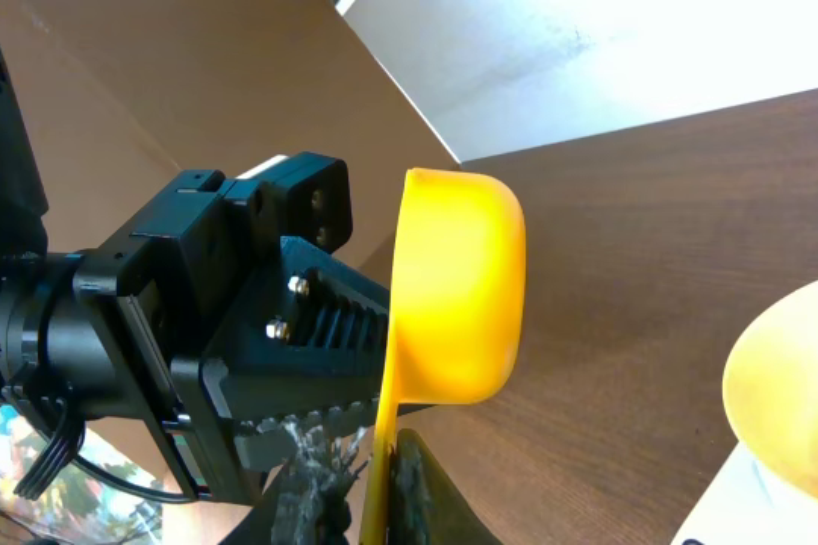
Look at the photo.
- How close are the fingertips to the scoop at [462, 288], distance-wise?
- It's 3.8 cm.
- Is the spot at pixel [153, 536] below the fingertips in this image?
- Yes.
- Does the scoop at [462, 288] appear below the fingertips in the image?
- No.
